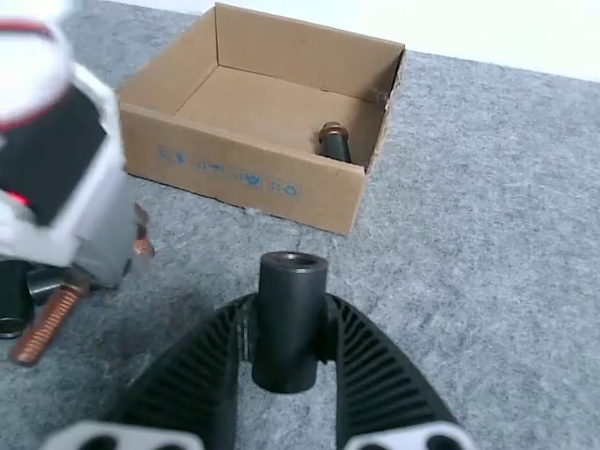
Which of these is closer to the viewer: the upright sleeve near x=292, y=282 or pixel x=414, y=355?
upright sleeve near x=292, y=282

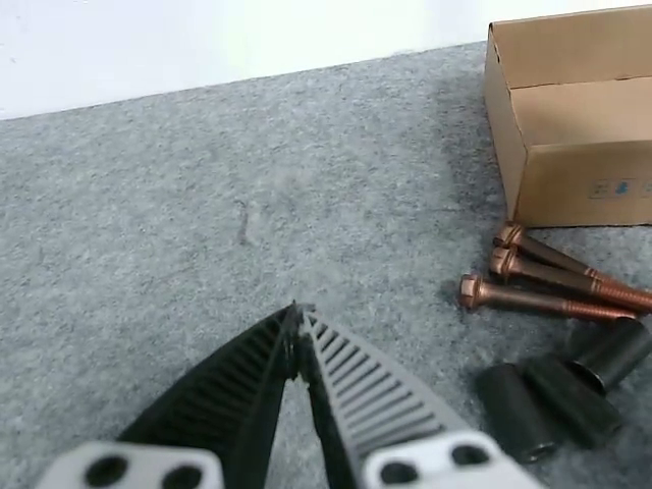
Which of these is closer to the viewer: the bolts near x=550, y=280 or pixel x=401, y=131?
bolts near x=550, y=280

